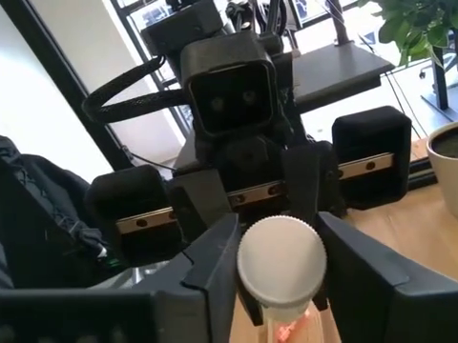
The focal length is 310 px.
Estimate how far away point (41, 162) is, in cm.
131.1
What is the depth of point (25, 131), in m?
2.475
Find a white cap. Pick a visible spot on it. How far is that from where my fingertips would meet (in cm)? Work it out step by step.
Where the fingertips would meet: pixel (282, 224), depth ≈ 10.9 cm
White cap: pixel (281, 251), depth ≈ 9.0 cm
Forward = object depth - fingertip depth = 9.0 - 10.9 = -1.9 cm
Right of the fingertips ≈ -0.2 cm
Down from the fingertips ≈ 0.4 cm
Distance = √(forward² + right² + down²) = √((-1.9)² + (-0.2)² + 0.4²) = 2.0 cm
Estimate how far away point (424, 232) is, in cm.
55.0
